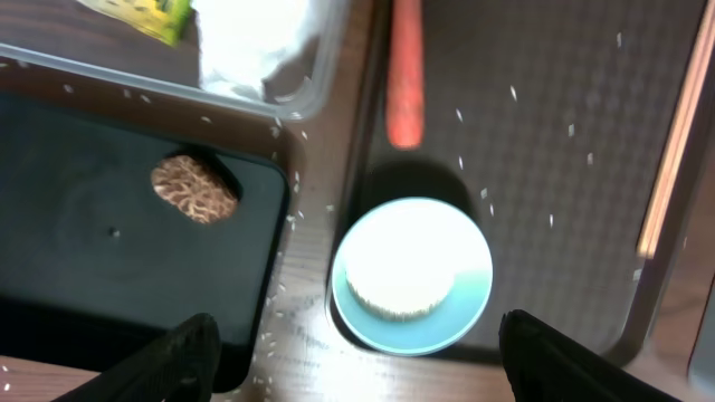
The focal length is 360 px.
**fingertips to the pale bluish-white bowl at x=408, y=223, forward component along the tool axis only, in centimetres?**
18.2 cm

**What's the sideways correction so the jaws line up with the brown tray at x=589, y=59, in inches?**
right: 7.5 in

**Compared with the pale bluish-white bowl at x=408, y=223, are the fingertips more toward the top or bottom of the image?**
bottom

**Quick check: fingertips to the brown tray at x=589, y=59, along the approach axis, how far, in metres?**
0.250 m

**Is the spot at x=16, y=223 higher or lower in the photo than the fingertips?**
higher

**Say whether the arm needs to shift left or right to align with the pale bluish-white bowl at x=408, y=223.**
right

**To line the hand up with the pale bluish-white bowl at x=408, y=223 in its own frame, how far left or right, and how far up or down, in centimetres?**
right: 3.9 cm and down: 7.2 cm

